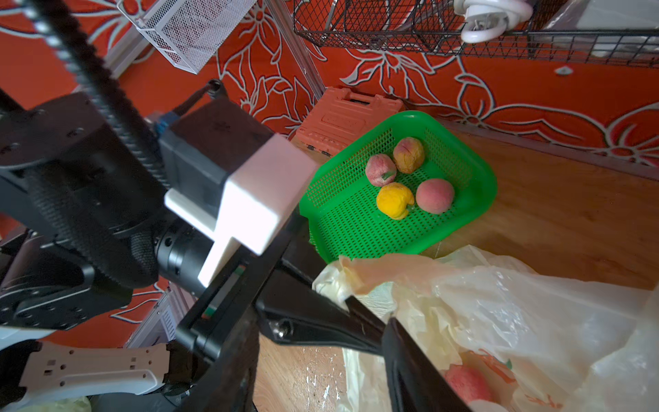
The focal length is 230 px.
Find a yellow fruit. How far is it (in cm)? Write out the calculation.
Location: (394, 199)
Edge pixels: (380, 189), (406, 207)
Size in the image = √((406 − 380)² + (207 − 189)²) = 32 px
Real size ≈ 6.1 cm
Distance from the camera = focal length × real size ÷ size in the image = 230 × 6.1 ÷ 32 = 43.8 cm
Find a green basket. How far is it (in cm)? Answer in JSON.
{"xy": [351, 230], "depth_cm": 53.7}
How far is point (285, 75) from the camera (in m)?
0.75
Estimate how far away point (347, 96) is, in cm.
67.9
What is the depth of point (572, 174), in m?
0.40
